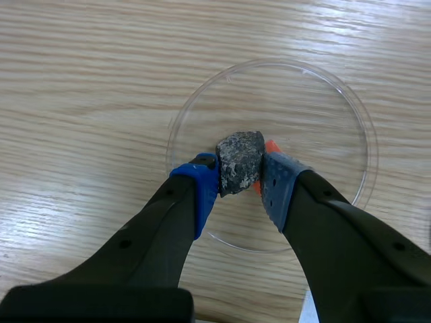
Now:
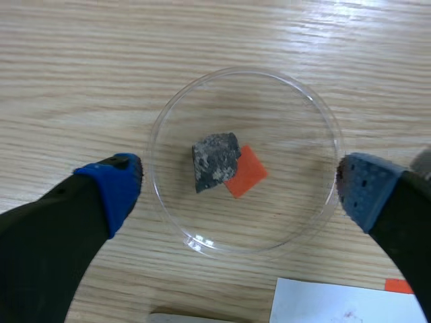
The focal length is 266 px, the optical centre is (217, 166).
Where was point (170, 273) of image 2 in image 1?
[198, 278]
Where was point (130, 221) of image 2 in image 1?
hidden
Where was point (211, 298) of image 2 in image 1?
[239, 305]
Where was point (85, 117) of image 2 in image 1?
[119, 115]
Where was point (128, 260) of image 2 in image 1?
hidden
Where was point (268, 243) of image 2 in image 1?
hidden
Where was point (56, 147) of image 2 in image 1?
[87, 144]
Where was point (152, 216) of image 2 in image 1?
hidden
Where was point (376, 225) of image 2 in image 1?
on the gripper
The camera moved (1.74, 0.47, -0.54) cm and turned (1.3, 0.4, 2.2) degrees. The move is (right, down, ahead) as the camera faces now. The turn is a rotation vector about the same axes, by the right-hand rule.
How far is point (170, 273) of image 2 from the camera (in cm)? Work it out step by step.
In image 1: (198, 278)
Lens distortion: small
Without the rotation = (198, 278) rotated by (-1.3, -0.4, -2.2) degrees = (200, 286)
Disparity in x = 200 - 170 = 30 px
Pixels from centre = 200 - 217 = -17 px
Depth = (focal length · move right - pixels from centre · move ahead) / disparity = (266 · 1.74 - (-17) · (-0.54)) / 30 = (462.84 - 9.18) / 30 = 453.66 / 30 = 15.1 cm
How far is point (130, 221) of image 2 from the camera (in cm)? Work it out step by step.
In image 1: hidden, so can't triangulate
Depth by eye ≈ 14.3 cm
